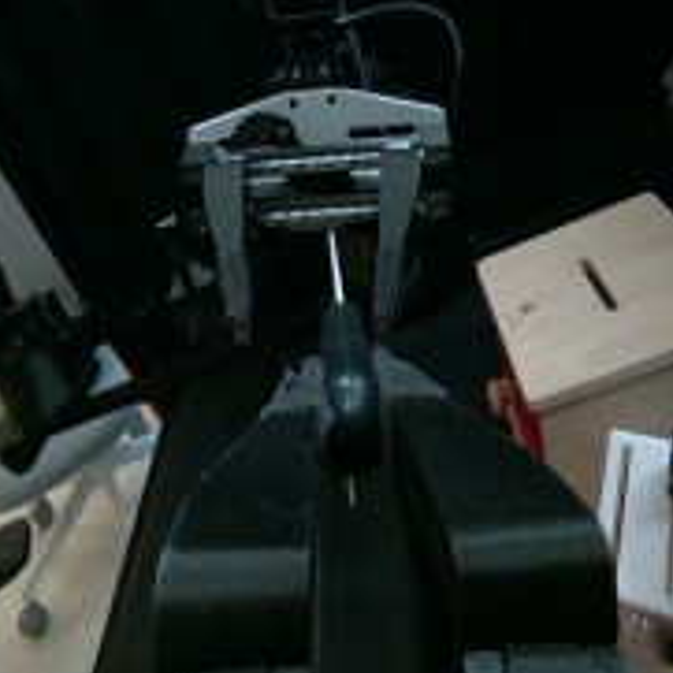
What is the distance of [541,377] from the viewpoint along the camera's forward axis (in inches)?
14.97

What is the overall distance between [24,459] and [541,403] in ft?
1.943

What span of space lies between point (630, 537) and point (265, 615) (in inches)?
10.60

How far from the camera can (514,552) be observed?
76mm

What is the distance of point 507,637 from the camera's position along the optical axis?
7.3 cm

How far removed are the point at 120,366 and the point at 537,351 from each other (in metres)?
0.565

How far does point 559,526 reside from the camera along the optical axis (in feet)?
0.257

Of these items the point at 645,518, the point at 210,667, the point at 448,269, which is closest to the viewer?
the point at 210,667

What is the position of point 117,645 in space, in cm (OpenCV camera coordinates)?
(-18.6, 19.6, 49.3)

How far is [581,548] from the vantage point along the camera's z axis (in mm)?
75

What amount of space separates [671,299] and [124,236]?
632 millimetres

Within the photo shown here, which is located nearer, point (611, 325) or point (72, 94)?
point (611, 325)

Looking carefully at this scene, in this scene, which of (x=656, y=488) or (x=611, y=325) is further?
(x=611, y=325)

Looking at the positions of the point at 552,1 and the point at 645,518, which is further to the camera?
the point at 552,1

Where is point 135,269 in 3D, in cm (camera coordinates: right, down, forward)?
(-27.1, -6.8, 78.1)

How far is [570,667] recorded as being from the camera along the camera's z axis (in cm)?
7.3

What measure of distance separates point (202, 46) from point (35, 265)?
524mm

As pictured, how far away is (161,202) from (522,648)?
28.24 inches

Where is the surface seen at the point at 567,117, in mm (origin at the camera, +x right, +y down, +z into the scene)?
(313, -224, 790)

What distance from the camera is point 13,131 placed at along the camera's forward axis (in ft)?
2.252

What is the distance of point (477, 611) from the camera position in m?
0.074

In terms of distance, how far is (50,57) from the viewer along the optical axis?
2.221ft

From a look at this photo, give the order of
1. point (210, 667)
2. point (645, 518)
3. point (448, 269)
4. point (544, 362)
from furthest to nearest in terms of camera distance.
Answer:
point (448, 269)
point (544, 362)
point (645, 518)
point (210, 667)
